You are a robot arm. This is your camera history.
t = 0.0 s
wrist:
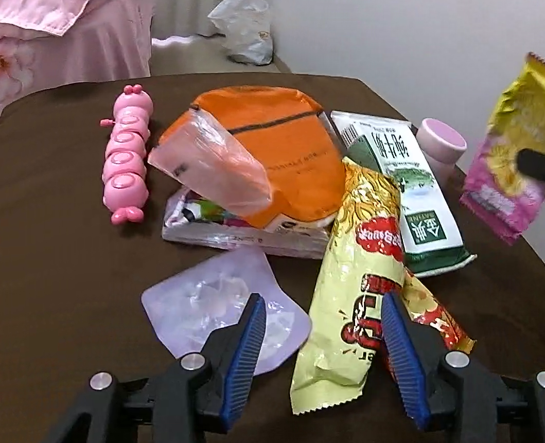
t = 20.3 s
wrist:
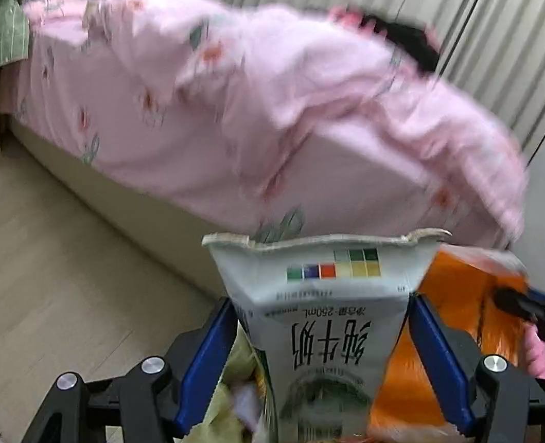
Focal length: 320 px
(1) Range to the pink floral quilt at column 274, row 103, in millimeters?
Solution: 451 mm
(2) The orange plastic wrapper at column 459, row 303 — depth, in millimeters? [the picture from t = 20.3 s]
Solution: 194 mm
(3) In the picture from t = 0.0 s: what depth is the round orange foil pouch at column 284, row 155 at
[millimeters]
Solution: 198 mm
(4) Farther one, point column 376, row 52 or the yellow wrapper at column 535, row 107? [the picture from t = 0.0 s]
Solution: Point column 376, row 52
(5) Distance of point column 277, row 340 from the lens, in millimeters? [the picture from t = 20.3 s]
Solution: 108 mm
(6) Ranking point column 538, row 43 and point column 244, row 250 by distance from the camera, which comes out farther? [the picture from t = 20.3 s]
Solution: Point column 538, row 43
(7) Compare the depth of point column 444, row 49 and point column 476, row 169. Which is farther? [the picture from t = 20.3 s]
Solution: Point column 444, row 49
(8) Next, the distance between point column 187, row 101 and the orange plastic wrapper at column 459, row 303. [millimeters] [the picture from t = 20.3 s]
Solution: 482 mm
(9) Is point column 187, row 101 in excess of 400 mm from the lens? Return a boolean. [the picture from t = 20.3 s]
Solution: True
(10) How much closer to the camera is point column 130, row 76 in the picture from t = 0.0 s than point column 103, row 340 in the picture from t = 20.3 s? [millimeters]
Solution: 251 mm
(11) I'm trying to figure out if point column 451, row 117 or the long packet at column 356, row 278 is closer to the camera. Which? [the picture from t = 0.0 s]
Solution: The long packet at column 356, row 278
